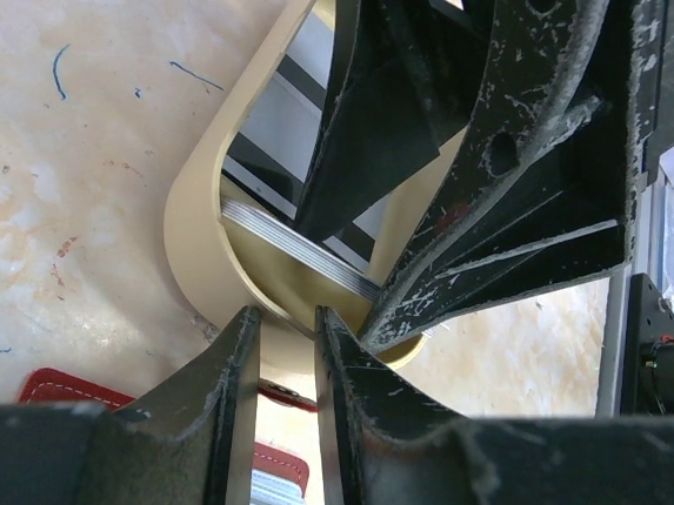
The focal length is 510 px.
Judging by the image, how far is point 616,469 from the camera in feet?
0.108

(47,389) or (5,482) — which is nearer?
(5,482)

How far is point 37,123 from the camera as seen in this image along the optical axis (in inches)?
5.96

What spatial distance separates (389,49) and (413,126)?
3.1cm

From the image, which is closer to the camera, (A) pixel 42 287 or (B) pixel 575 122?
(B) pixel 575 122

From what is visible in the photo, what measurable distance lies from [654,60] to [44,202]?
157 millimetres

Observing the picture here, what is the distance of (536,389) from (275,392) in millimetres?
202

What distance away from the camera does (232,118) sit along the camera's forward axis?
15.6cm

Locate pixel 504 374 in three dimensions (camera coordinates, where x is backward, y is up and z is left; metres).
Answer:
(-0.300, -0.069, -0.094)

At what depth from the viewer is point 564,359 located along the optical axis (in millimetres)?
355

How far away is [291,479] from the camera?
7.07 inches

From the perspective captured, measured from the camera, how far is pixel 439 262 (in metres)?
0.141

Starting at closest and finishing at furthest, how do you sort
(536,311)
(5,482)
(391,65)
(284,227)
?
(5,482) < (391,65) < (284,227) < (536,311)

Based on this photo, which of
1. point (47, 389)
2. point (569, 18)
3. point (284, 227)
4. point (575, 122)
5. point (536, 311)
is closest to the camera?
point (569, 18)

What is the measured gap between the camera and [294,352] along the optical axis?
152 mm

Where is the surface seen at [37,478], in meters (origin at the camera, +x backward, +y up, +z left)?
(-0.031, -0.015, 0.019)

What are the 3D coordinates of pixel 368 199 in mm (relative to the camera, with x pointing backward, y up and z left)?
(-194, 20, -11)

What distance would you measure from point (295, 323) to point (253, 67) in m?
0.095

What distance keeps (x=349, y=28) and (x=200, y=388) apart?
0.114 metres

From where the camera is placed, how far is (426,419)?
7.3 centimetres

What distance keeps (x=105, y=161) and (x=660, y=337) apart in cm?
45.8

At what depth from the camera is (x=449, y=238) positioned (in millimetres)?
130
